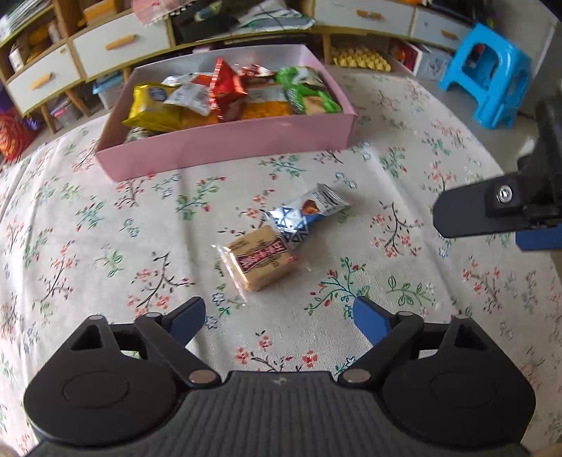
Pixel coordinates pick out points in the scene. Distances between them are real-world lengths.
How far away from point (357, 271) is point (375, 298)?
0.082 feet

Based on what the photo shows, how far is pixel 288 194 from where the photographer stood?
22.4 centimetres

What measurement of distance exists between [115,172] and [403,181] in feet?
0.939

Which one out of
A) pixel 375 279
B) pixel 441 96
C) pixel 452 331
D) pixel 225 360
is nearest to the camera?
pixel 452 331

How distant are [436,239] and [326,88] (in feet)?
0.629

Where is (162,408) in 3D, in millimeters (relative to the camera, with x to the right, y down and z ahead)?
(-26, 38, 45)

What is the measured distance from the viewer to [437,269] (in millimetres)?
190

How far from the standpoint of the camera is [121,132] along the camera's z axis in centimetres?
23.6

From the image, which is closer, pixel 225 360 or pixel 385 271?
pixel 225 360

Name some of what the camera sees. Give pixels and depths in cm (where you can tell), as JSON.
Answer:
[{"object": "blue plastic stool", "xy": [492, 77]}, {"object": "tan biscuit packet", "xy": [262, 262], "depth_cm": 17.2}, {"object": "pink box", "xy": [225, 149], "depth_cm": 22.8}, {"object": "blue-and-silver wrapper", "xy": [306, 214], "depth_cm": 19.6}]

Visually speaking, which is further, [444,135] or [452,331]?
[444,135]

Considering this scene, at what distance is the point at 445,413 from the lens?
0.130 feet

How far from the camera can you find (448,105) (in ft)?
2.903

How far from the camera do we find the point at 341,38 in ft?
3.165

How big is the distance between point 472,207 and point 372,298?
12.1 cm

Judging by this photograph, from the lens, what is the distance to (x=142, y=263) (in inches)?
7.40

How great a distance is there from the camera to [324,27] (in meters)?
0.763

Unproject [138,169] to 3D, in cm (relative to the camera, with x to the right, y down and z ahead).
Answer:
(-13.5, -6.7, 22.1)
